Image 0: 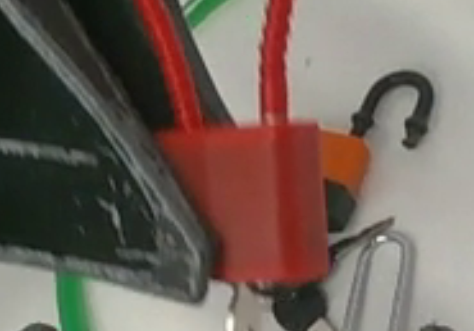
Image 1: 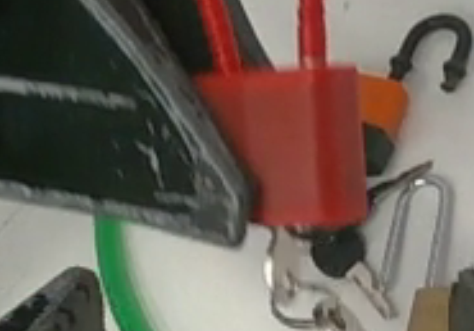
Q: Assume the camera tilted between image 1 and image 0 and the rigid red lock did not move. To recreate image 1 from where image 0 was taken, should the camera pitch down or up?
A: down
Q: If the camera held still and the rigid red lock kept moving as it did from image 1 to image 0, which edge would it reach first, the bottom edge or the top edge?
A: the bottom edge
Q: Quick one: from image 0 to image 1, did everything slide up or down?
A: up
